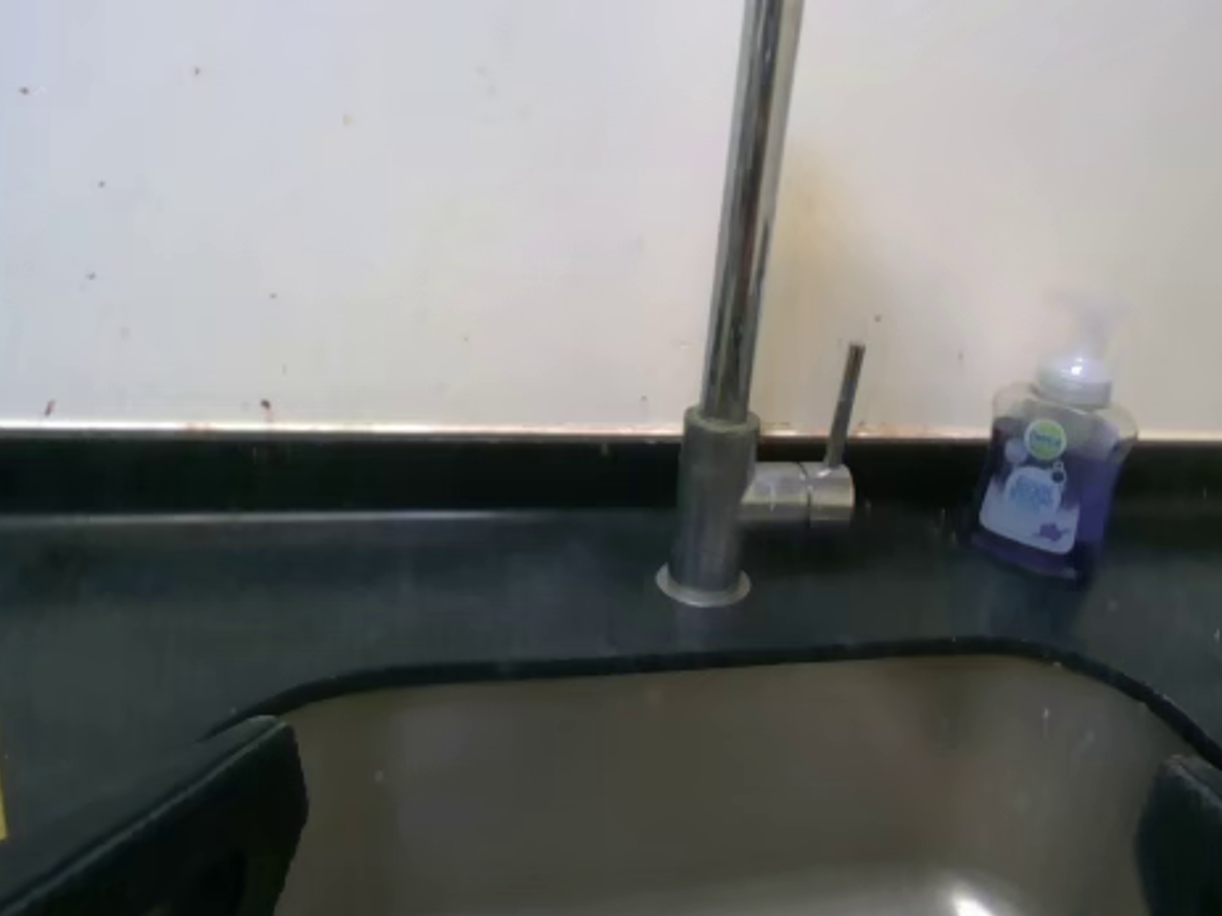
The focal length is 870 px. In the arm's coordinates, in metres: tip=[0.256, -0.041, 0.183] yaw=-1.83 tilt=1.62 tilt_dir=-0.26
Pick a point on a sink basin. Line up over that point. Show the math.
Sink basin: pixel (727, 766)
Where the gripper would land: below the picture
Error right in the picture ~ 0.011 m
Error up in the picture ~ 0.243 m
Picture right, in the arm's axes = (cos(yaw), sin(yaw)) = (cos(-1.83), sin(-1.83)) = (-0.256, -0.967)
Picture up, in the arm's axes = (-sin(yaw), cos(yaw)) = (0.967, -0.256)
Move = error right * picture right + error up * picture up = 0.011 * (-0.256, -0.967) + 0.243 * (0.967, -0.256) = (0.232, -0.073) m
New position = tip + move = (0.256, -0.041) + (0.232, -0.073) = (0.488, -0.114) m
Length of the move = sqrt(0.232**2 + (-0.073)**2) = 0.243 m
Lined up before the move (within 0.02 m)? 0.243 >= 0.02, so no
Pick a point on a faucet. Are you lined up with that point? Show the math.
Faucet: pixel (737, 320)
Where the gripper would land: below the picture
Error right in the picture ~ 0.004 m
Error up in the picture ~ 0.305 m
Picture right, in the arm's axes = (cos(yaw), sin(yaw)) = (cos(-1.83), sin(-1.83)) = (-0.256, -0.967)
Picture up, in the arm's axes = (-sin(yaw), cos(yaw)) = (0.967, -0.256)
Move = error right * picture right + error up * picture up = 0.004 * (-0.256, -0.967) + 0.305 * (0.967, -0.256) = (0.294, -0.082) m
New position = tip + move = (0.256, -0.041) + (0.294, -0.082) = (0.550, -0.123) m
Length of the move = sqrt(0.294**2 + (-0.082)**2) = 0.305 m
Lined up (within 0.02 m)? 0.305 >= 0.02, so no
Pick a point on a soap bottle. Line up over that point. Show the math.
Soap bottle: pixel (1049, 481)
Where the gripper would land: below the picture
Error right in the picture ~ 0.189 m
Error up in the picture ~ 0.374 m
Picture right, in the arm's axes = (cos(yaw), sin(yaw)) = (cos(-1.83), sin(-1.83)) = (-0.256, -0.967)
Picture up, in the arm's axes = (-sin(yaw), cos(yaw)) = (0.967, -0.256)
Move = error right * picture right + error up * picture up = 0.189 * (-0.256, -0.967) + 0.374 * (0.967, -0.256) = (0.313, -0.279) m
New position = tip + move = (0.256, -0.041) + (0.313, -0.279) = (0.569, -0.320) m
Length of the move = sqrt(0.313**2 + (-0.279)**2) = 0.419 m
Lined up before the move (within 0.02 m)? 0.419 >= 0.02, so no
